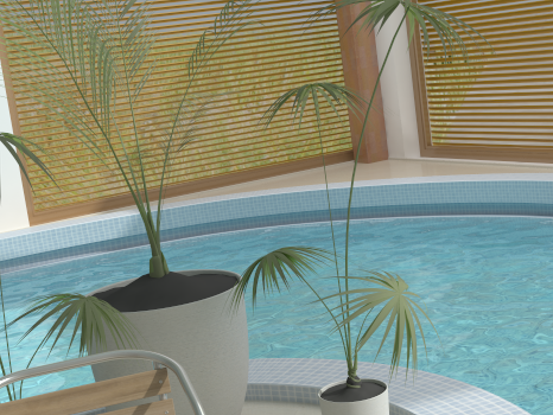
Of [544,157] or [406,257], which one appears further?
[544,157]

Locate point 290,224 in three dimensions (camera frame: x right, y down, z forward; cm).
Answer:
(14, 17, 1047)

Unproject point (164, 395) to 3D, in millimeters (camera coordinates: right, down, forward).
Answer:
(-326, 548, 3061)

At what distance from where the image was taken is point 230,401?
13.5 feet

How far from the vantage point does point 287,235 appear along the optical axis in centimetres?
996

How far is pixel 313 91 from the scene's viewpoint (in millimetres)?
3795

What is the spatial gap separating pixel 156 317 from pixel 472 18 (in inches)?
330

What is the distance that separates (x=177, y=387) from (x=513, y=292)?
350 cm

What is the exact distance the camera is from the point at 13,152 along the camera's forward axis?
3122 mm

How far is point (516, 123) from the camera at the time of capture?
1710cm

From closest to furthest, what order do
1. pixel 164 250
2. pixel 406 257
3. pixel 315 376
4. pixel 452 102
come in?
pixel 315 376 → pixel 406 257 → pixel 164 250 → pixel 452 102

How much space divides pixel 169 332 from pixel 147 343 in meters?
0.09

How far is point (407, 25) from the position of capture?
1211cm

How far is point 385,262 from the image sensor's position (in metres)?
8.26

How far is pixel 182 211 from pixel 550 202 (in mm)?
3573

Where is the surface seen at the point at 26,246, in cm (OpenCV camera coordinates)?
(-236, 37, 998)

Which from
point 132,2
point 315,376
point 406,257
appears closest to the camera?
point 132,2

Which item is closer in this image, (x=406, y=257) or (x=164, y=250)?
(x=406, y=257)

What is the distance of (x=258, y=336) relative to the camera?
6668 millimetres

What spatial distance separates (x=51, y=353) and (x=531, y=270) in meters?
3.34

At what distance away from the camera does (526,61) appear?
35.9 ft

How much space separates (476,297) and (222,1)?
637 cm

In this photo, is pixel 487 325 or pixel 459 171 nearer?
pixel 487 325
